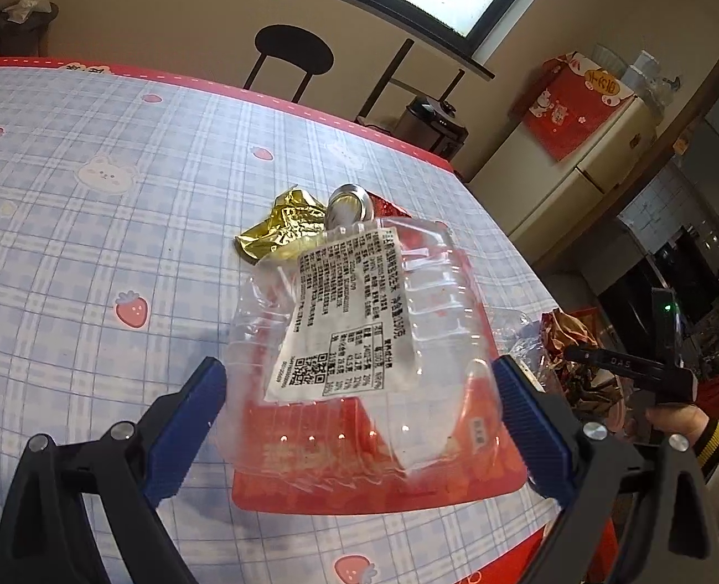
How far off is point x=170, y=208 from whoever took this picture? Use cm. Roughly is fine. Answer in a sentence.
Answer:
Seen from the camera, point x=170, y=208 lies at a depth of 27 cm.
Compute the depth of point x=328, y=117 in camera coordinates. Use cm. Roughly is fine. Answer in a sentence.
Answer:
Point x=328, y=117 has a depth from the camera of 52 cm.
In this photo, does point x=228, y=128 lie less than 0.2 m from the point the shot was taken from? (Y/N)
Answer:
N
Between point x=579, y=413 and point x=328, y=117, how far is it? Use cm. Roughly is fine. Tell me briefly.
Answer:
Straight-line distance, point x=328, y=117 to point x=579, y=413: 58 cm.
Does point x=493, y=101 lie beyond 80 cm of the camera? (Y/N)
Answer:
Y
